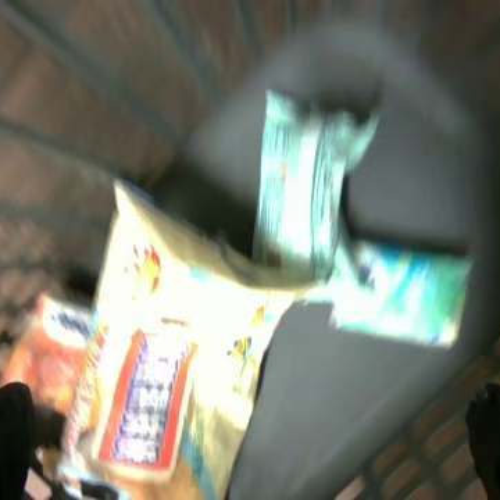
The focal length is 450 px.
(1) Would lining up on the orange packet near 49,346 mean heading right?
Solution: no
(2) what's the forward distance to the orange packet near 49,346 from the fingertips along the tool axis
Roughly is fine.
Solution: 0.17 meters
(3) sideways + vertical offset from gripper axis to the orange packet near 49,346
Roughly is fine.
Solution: left: 0.13 meters, down: 0.12 meters
